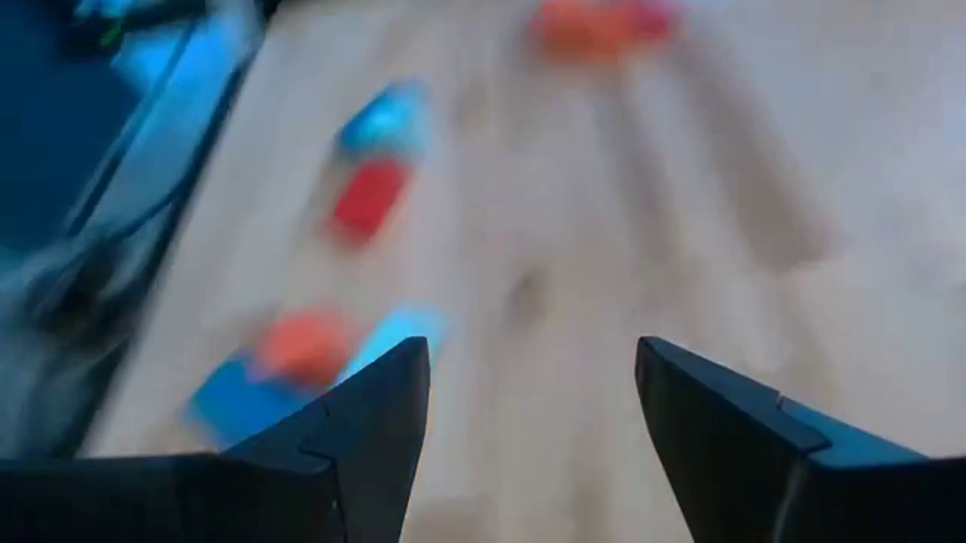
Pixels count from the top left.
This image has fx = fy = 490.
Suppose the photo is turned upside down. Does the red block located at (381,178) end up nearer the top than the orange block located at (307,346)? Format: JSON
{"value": "no"}
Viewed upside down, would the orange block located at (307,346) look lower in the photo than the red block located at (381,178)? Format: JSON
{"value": "no"}
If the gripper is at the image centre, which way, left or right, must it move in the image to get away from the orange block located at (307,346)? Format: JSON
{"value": "right"}
